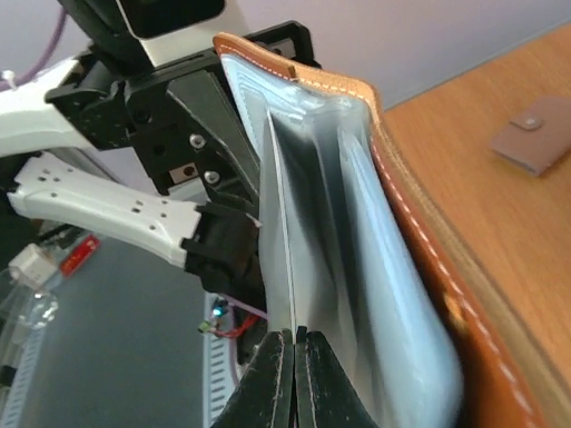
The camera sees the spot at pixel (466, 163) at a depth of 55.5 centimetres.
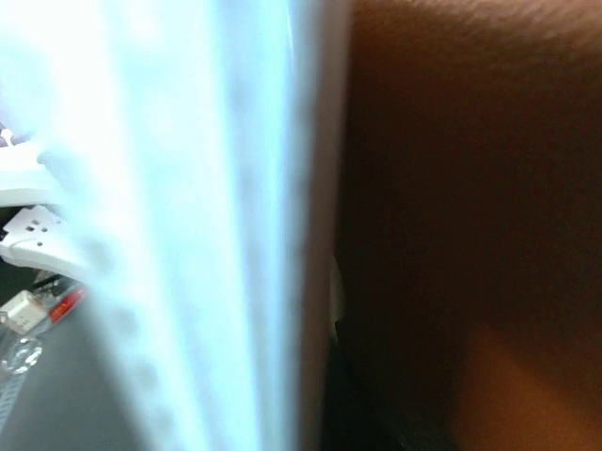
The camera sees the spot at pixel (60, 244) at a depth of 42.7 centimetres.
